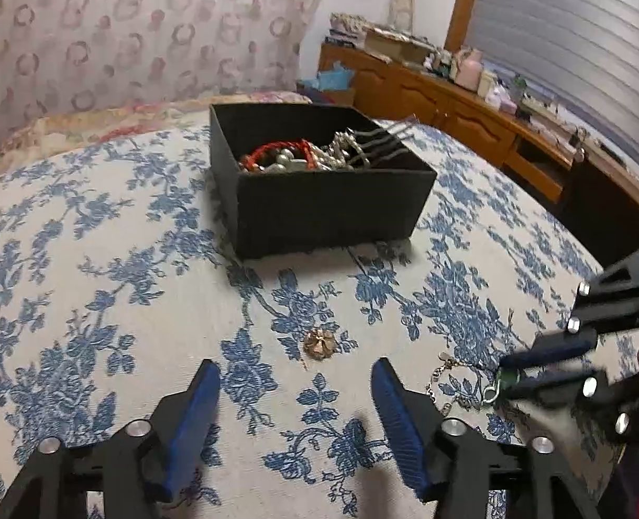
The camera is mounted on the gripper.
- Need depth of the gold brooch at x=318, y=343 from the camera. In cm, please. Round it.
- About 15 cm
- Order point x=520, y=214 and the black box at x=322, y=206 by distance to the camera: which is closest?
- The black box at x=322, y=206
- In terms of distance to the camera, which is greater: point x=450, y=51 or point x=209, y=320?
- Point x=450, y=51
